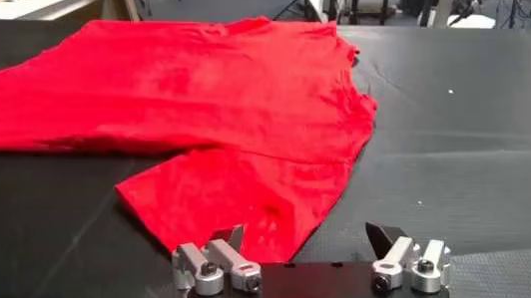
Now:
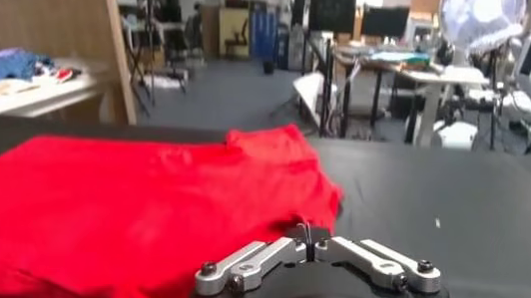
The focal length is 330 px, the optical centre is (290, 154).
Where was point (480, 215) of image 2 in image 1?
[491, 84]
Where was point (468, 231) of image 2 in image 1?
[478, 96]
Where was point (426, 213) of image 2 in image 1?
[440, 84]
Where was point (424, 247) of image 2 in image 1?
[438, 109]
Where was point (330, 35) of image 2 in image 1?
out of view
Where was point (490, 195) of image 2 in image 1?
[502, 67]
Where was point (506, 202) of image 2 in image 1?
[516, 72]
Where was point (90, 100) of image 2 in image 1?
[91, 6]
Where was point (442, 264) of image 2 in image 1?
[454, 121]
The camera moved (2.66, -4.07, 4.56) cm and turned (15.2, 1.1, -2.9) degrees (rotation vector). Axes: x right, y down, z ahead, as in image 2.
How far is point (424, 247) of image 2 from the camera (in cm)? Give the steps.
In image 1: (438, 109)
Lens distortion: small
Corrected for the turn = (438, 109) rotated by (-15.2, -1.1, 2.9) degrees = (431, 204)
Shift in y = 204 − 247 = -43 px
Pixels from centre = 204 − 154 = 50 px
Depth = (focal length × move down − pixels from centre × move ahead) ÷ shift = (330 × (-4.07) − 50 × 4.56) ÷ (-43) = (-1343.1 − 228) ÷ (-43) = -1571.1 ÷ (-43) = 36.5 cm
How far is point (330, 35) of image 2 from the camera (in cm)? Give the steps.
In image 1: out of view, so can't triangulate
Estimated depth ≈ 221.2 cm
